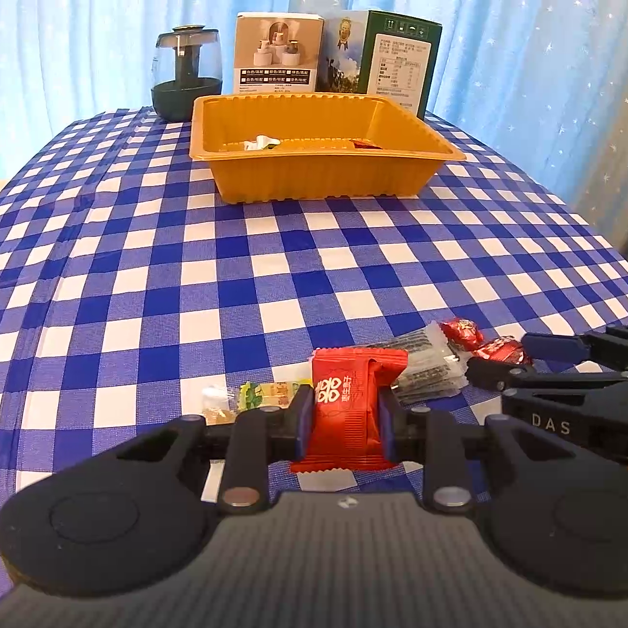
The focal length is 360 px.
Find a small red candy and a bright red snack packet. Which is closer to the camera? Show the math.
Small red candy: at (462, 332), depth ~ 23.0 cm
Bright red snack packet: at (347, 378), depth ~ 14.8 cm
Comparison: 14.8 < 23.0
Answer: bright red snack packet
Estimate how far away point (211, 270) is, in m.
0.264
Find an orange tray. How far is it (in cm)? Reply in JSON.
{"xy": [317, 162], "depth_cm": 31.1}
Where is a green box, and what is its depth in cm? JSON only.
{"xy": [379, 53], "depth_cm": 42.2}
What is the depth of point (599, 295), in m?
0.321
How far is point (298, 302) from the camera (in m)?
0.254
